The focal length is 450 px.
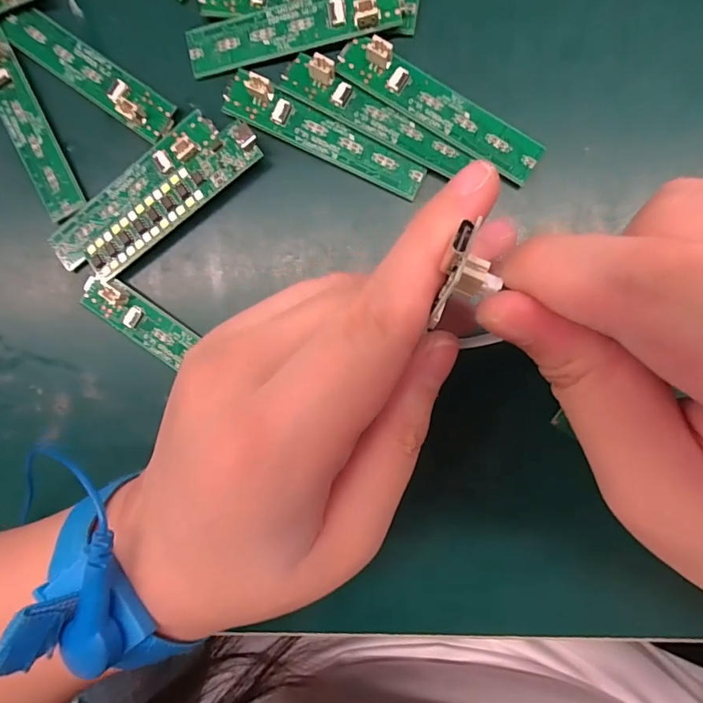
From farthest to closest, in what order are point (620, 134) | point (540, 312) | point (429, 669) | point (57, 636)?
point (429, 669), point (620, 134), point (57, 636), point (540, 312)

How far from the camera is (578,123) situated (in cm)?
17.2

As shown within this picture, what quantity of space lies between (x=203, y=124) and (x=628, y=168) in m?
0.164

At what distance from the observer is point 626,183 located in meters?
0.170

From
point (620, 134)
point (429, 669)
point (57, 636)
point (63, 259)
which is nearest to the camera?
point (57, 636)

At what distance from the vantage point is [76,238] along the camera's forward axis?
0.190m

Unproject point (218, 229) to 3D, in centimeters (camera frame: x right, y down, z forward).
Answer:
(-5.5, -5.0, 18.8)

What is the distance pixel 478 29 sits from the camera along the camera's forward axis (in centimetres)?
17.6

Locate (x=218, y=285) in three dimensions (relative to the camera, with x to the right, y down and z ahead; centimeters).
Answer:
(-5.5, -2.7, 18.8)

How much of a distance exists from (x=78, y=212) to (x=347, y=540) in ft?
0.570

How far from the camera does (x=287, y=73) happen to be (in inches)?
7.02

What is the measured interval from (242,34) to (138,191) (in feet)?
0.241

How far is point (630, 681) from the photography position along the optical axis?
0.801ft

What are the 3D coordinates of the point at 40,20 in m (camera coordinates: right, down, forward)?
(-0.128, -0.135, 0.190)

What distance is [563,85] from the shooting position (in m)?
0.173

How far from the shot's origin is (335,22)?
173 millimetres

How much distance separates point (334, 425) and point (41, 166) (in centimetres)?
18.6

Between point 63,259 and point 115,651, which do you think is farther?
point 63,259

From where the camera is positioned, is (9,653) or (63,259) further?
(63,259)

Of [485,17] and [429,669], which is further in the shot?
[429,669]

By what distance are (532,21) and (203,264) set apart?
157 mm

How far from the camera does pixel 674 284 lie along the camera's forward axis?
70 mm

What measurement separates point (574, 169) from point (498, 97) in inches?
1.56
